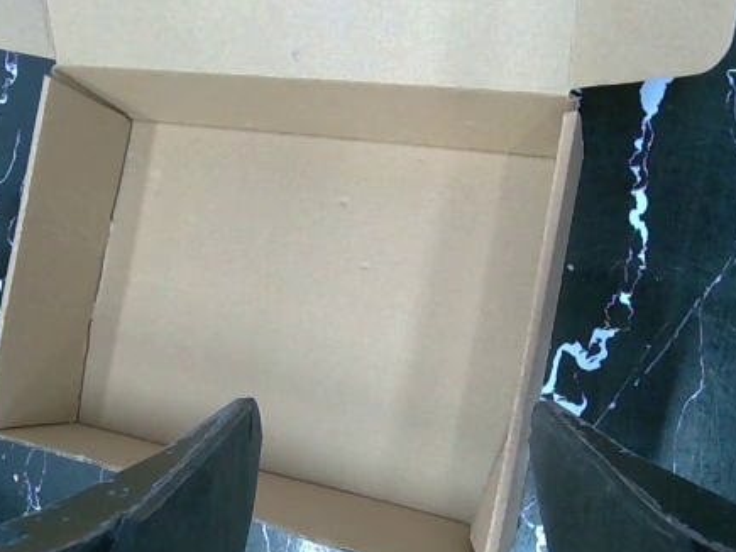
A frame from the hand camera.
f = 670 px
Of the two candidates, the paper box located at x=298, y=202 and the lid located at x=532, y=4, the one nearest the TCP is the lid.
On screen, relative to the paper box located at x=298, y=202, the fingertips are lower.
